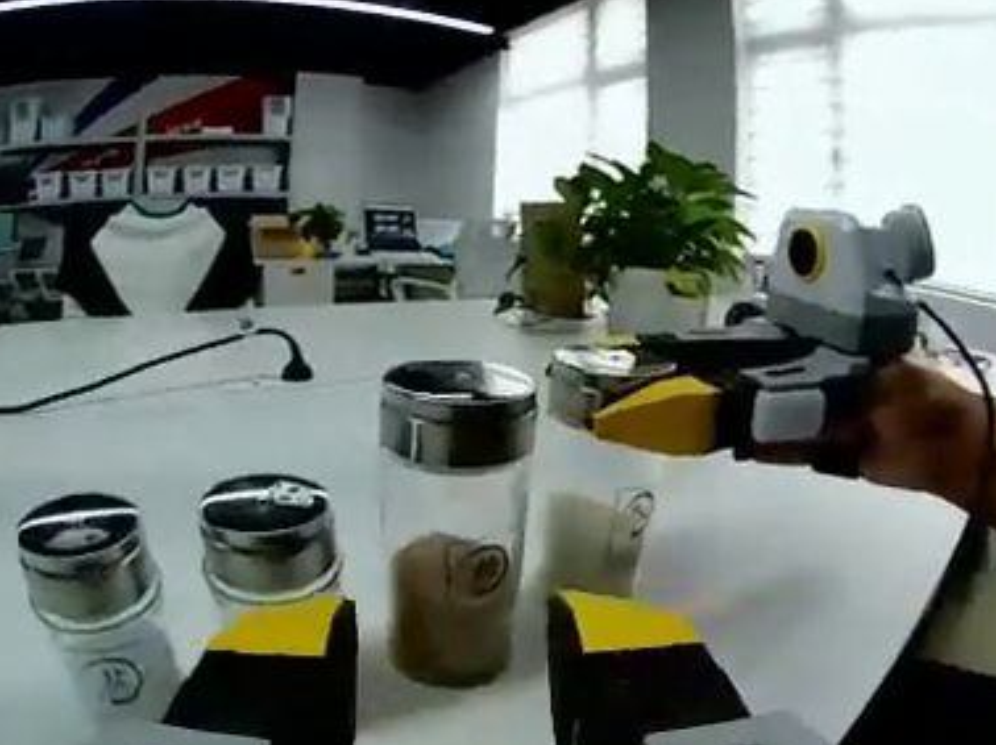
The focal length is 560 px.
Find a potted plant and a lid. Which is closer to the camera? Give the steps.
Potted plant: at (665, 235), depth: about 88.4 cm
Lid: at (454, 414), depth: about 16.6 cm
Depths: 16.6 < 88.4
Answer: lid
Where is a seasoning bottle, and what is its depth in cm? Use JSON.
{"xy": [90, 577], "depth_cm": 11.7}
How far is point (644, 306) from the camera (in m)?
0.92
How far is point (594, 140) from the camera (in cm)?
329.4
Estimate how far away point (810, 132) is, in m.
1.96
